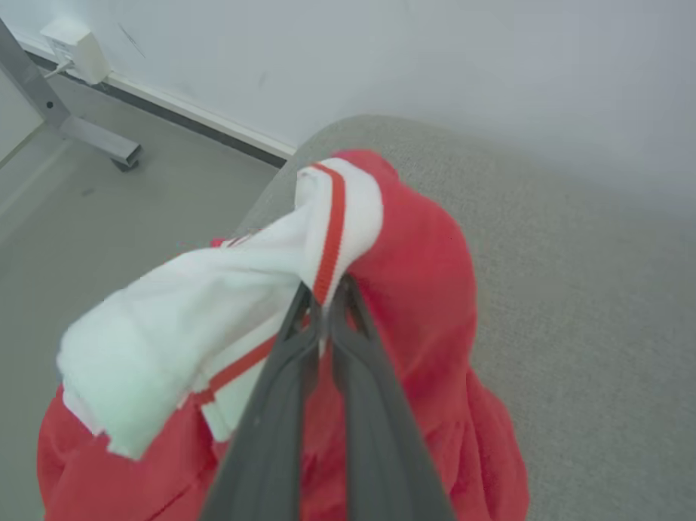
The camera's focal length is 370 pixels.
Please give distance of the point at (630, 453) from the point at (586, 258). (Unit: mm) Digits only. 142
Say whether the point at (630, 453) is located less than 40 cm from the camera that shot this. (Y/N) Y
